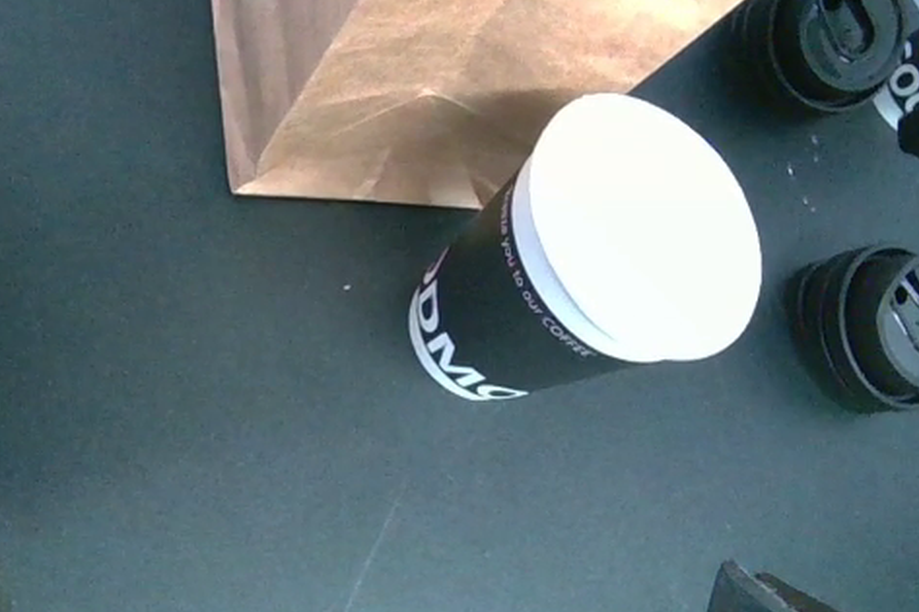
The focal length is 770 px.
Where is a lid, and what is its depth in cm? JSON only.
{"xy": [646, 224], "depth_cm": 23.2}
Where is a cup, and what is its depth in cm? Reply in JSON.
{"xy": [611, 261], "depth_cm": 22.4}
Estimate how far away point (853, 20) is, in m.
0.43
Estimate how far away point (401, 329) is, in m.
0.31
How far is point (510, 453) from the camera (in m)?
0.32
